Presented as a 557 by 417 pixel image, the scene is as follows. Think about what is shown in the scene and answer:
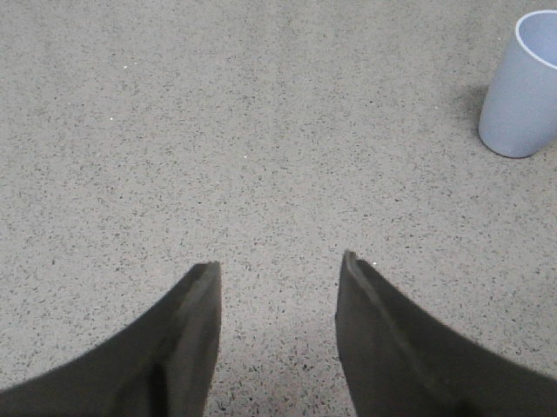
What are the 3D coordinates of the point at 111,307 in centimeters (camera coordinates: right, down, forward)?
(-11.7, 8.3, 30.1)

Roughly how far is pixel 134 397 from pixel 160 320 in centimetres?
2.1

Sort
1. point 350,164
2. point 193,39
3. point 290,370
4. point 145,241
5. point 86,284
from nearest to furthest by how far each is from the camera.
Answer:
point 290,370 < point 86,284 < point 145,241 < point 350,164 < point 193,39

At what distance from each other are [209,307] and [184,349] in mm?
19

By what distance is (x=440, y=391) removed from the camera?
0.063 meters

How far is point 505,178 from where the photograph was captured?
373 millimetres

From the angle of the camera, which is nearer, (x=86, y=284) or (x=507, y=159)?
(x=86, y=284)

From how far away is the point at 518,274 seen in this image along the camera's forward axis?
0.321 meters

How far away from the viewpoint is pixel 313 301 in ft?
1.002

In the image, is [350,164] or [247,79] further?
[247,79]

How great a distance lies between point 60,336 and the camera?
0.947 feet

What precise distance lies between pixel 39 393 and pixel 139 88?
1.332 ft

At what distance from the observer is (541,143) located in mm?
364

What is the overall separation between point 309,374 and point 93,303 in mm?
157

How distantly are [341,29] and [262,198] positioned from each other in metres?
0.251

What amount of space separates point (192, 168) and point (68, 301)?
0.140 meters

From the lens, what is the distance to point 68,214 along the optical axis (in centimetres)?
34.4

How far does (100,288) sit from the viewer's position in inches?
12.14

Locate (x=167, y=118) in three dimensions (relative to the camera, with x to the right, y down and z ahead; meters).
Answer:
(-0.106, -0.067, 0.408)

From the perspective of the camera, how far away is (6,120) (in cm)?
40.3

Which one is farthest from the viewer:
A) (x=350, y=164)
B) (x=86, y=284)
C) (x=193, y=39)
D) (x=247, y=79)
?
(x=193, y=39)

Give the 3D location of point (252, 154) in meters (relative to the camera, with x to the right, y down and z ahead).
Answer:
(-0.024, -0.032, 0.384)

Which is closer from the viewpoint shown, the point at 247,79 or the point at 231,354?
the point at 231,354
